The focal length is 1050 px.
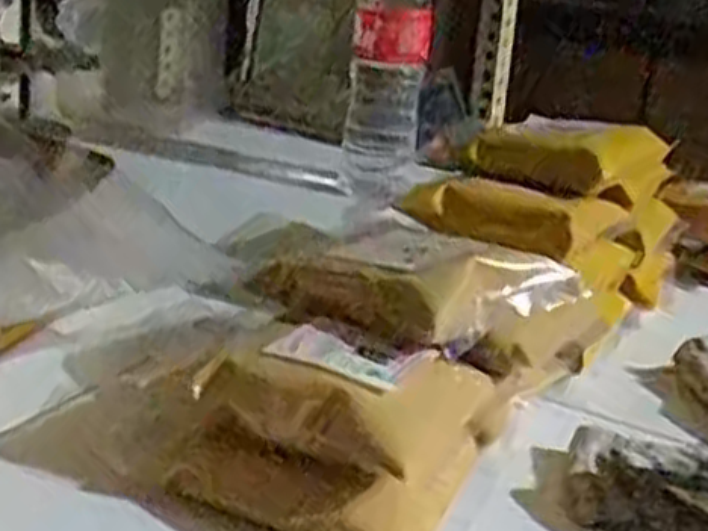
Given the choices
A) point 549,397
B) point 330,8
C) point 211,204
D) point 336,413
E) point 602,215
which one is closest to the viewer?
point 336,413

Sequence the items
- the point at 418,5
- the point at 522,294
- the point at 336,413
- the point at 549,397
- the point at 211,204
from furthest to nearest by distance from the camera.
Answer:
the point at 211,204
the point at 418,5
the point at 549,397
the point at 522,294
the point at 336,413

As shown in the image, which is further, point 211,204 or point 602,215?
point 211,204

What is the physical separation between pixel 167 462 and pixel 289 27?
2.699 feet

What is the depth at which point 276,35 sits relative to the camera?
3.983ft

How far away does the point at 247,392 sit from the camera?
45.0 centimetres

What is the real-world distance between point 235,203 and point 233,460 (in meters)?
0.526

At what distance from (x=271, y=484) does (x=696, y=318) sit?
0.427 meters

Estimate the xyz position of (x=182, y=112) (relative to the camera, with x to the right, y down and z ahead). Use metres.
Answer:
(-0.173, -0.153, 1.045)

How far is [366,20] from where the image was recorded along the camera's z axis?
0.882 m

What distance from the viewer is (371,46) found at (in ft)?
2.908

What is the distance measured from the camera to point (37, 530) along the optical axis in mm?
550

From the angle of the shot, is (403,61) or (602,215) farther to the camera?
(403,61)

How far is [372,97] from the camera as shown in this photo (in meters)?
0.884

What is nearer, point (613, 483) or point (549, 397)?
point (613, 483)

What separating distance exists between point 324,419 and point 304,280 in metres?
0.094

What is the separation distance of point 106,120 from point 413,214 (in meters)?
0.506

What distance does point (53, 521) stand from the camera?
0.549 metres

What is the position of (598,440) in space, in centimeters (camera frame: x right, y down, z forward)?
(11.8, 8.5, 51.1)

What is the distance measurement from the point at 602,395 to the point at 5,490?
326 millimetres

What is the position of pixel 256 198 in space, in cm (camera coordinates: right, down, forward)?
(-8.8, -6.0, 94.3)

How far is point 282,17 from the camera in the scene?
1.193 metres

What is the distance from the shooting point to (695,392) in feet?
1.931
